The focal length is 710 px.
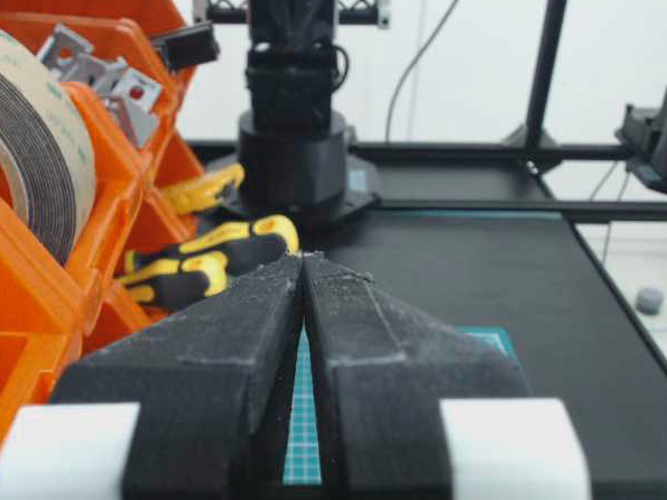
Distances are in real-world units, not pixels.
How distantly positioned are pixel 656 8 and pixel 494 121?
0.448 m

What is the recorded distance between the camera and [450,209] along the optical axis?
2.699 feet

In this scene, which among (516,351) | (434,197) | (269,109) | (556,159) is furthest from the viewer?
(556,159)

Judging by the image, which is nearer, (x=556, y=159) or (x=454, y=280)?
(x=454, y=280)

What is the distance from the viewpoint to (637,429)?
533 mm

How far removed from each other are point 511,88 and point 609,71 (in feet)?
0.761

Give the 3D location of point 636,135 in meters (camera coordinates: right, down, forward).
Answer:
(0.423, -0.161, 1.001)

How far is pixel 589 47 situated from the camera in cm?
170.8

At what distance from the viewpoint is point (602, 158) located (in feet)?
3.335

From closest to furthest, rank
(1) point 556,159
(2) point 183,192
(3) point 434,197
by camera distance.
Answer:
(2) point 183,192 < (3) point 434,197 < (1) point 556,159

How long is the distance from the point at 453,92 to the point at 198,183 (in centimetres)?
141.3

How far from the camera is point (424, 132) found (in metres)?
1.848

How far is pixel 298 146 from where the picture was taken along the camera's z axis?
29.38 inches

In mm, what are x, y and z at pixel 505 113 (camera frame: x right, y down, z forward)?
(439, -349, 1830)

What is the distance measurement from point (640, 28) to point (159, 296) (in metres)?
1.639

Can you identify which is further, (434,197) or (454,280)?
(434,197)

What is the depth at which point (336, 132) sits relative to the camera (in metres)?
0.769

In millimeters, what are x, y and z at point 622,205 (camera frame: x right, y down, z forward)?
(346, -53, 859)

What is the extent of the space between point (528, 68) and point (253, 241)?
154.1cm

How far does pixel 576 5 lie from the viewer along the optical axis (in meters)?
1.658

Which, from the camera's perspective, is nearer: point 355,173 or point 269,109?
point 269,109

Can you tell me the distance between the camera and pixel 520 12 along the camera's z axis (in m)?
1.715

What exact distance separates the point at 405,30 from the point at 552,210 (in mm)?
1028
